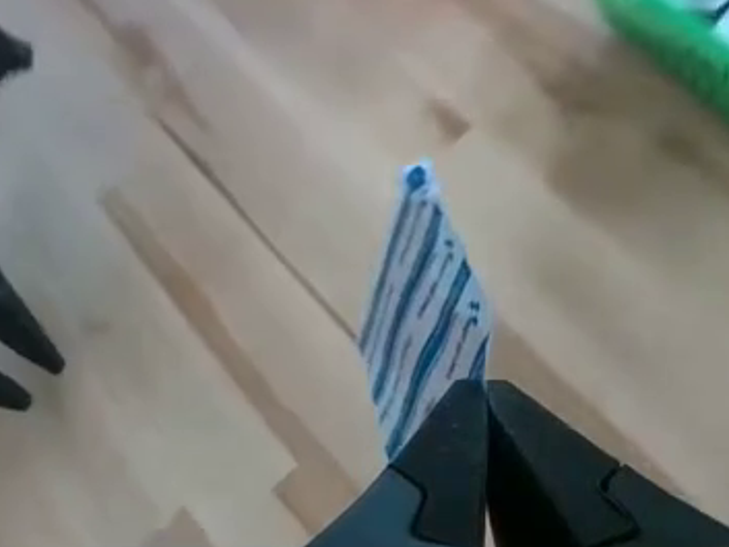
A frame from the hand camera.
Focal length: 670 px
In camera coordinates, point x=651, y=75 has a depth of 0.230 m.
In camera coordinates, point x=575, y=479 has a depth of 0.071 m.
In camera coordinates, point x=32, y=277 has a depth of 0.313 m.
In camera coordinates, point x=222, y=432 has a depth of 0.255 m.
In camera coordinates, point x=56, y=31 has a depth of 0.353 m.
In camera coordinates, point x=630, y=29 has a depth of 0.222 m.
